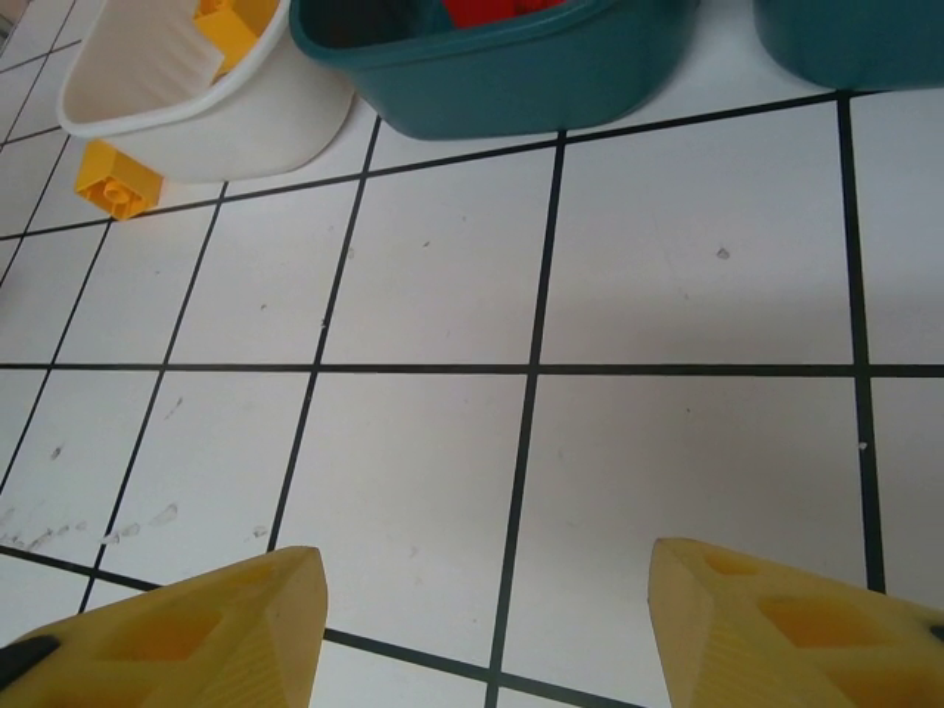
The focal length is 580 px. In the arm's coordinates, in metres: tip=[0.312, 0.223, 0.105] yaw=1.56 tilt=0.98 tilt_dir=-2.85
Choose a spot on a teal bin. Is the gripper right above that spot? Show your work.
Teal bin: pixel (571, 65)
Spot straight below the gripper: (615, 605)
Offset right in the image ≈ 0.016 m, after correcting for the viewing angle (in raw pixels, the point is left of the landing spot)
Offset up in the image ≈ 0.166 m
Image right, in the arm's axes = (cos(yaw), sin(yaw)) = (cos(1.56), sin(1.56)) = (0.011, 1.000)
Image up, in the arm's axes = (-sin(yaw), cos(yaw)) = (-1.000, 0.011)
Move = offset right × image right + offset up × image up = 0.016 × (0.011, 1.000) + 0.166 × (-1.000, 0.011) = (-0.166, 0.018) m
New position = tip + move = (0.312, 0.223) + (-0.166, 0.018) = (0.146, 0.241) m
Length of the move = √((-0.166)² + 0.018²) = 0.167 m
Lined up (within 0.02 m)? 0.167 ≥ 0.02, so no
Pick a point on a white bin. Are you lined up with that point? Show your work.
White bin: pixel (139, 92)
Spot straight below the gripper: (615, 605)
Offset right in the image ≈ -0.237 m
Offset up in the image ≈ 0.285 m
Image right, in the arm's axes = (cos(yaw), sin(yaw)) = (cos(1.56), sin(1.56)) = (0.011, 1.000)
Image up, in the arm's axes = (-sin(yaw), cos(yaw)) = (-1.000, 0.011)
Move = offset right × image right + offset up × image up = -0.237 × (0.011, 1.000) + 0.285 × (-1.000, 0.011) = (-0.288, -0.234) m
New position = tip + move = (0.312, 0.223) + (-0.288, -0.234) = (0.024, -0.011) m
Length of the move = √((-0.288)² + (-0.234)²) = 0.371 m
Lined up (within 0.02 m)? 0.371 ≥ 0.02, so no
